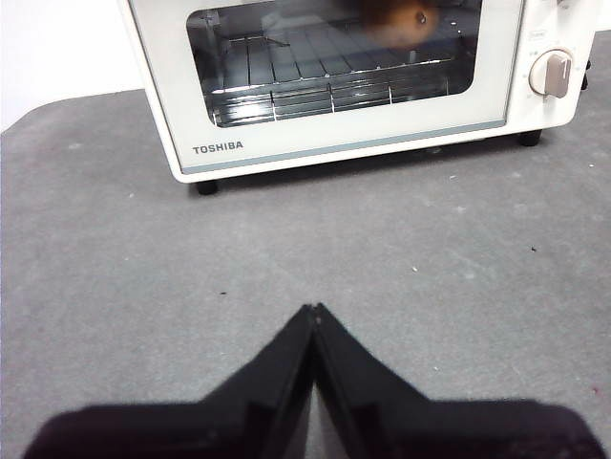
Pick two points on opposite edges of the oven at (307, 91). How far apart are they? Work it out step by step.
Physical span ≈ 36.1 cm
Edge pixels: (147, 91), (579, 91)
Span in pixels = 579 - 147 = 432 px
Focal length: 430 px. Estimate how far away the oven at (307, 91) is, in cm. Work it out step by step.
Distance = focal length * physical span / span in pixels = 430 * 36.1 / 432 = 35.9 cm
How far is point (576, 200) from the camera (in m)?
0.34
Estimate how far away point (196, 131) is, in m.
0.36
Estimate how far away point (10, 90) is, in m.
0.69
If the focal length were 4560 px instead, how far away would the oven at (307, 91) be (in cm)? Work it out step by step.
Distance = focal length * physical span / span in pixels = 4560 * 36.1 / 432 = 381.1 cm
